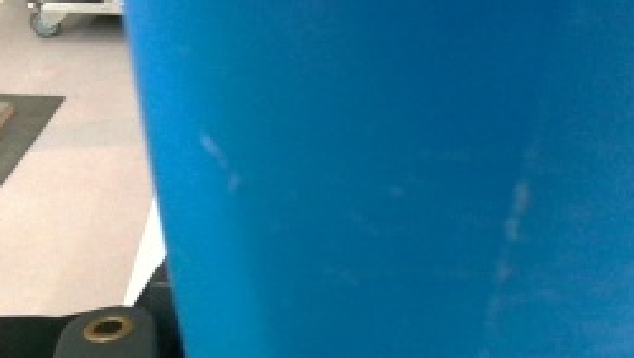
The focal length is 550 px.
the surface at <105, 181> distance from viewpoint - 1.41 metres
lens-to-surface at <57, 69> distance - 1.88 metres
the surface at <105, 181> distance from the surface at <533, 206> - 1.48 metres
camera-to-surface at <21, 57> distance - 1.96 metres
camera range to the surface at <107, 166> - 1.46 metres
